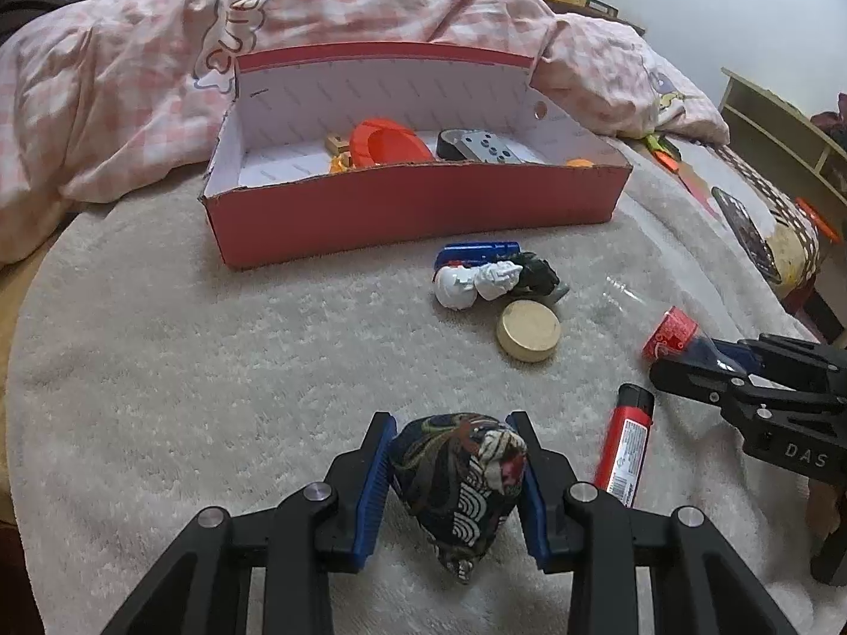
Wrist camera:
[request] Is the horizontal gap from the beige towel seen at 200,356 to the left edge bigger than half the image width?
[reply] no
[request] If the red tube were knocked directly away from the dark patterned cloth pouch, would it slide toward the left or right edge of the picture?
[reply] right
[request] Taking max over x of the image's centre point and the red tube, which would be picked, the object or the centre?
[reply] the object
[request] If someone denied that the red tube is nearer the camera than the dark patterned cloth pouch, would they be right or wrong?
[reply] right
